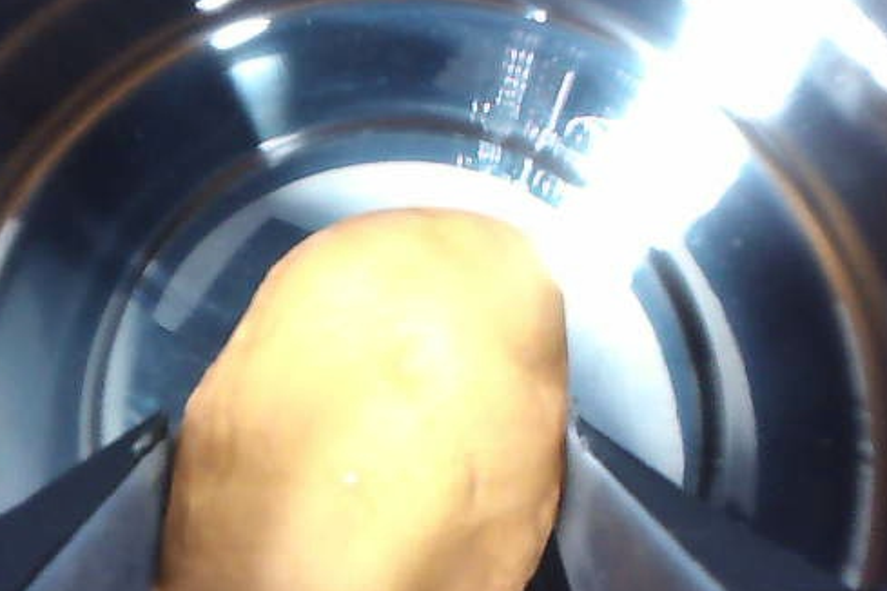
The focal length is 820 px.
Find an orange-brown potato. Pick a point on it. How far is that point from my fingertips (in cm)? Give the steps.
Where the fingertips would meet: pixel (362, 434), depth: about 13.4 cm
Orange-brown potato: pixel (367, 390), depth: about 10.8 cm
Ahead = object depth - fingertip depth = 10.8 - 13.4 = -2.6 cm
Right of the fingertips: about 0.1 cm
Down from the fingertips: about -1.1 cm
Straight-line distance = sqrt(ahead^2 + right^2 + down^2) = sqrt((-2.6)^2 + 0.1^2 + (-1.1)^2) = 2.8 cm
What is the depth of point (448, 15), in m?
0.158
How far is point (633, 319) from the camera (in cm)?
18.8
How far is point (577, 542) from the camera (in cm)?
12.6
